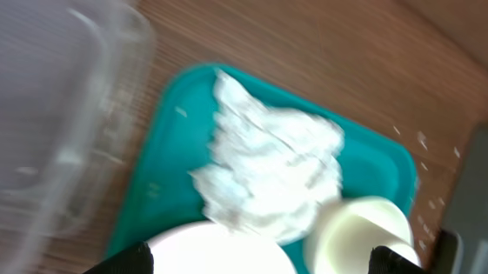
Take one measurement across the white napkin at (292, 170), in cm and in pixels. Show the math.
Actual span: about 13.5 cm
Edges: (211, 145), (340, 185)
Apparent span = sqrt((340 - 211)^2 + (185 - 145)^2) = 135 px
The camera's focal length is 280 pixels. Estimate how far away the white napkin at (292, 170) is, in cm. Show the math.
Depth = focal length * actual span / apparent span = 280 * 13.5 / 135 = 28.0 cm
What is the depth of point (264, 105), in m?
0.264
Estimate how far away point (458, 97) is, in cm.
38.5
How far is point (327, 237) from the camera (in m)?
0.264
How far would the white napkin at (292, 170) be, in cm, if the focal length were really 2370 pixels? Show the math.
Depth = focal length * actual span / apparent span = 2370 * 13.5 / 135 = 237.0 cm
